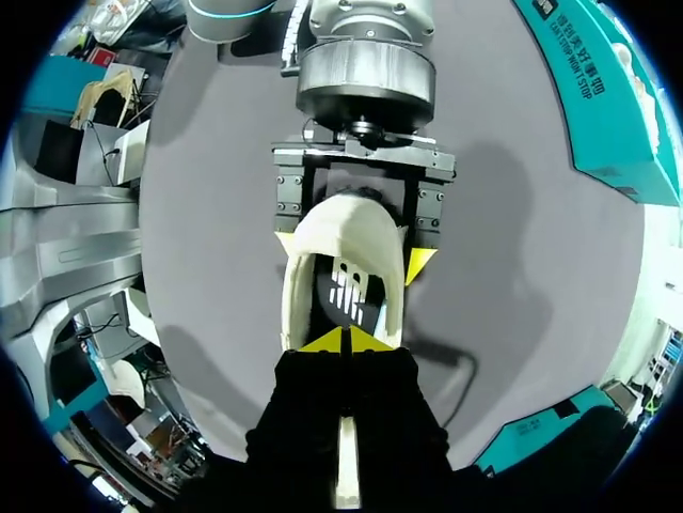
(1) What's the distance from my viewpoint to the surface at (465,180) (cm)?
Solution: 18.8 centimeters, roughly.
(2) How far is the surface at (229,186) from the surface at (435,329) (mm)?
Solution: Straight line: 267 millimeters.
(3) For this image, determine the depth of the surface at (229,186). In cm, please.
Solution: Looks like 21.8 centimeters.
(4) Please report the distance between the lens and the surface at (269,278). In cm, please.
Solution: The surface at (269,278) sits about 22.5 centimeters away.
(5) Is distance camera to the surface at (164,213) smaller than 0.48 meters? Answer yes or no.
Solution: Yes.
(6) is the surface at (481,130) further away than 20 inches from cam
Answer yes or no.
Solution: No.
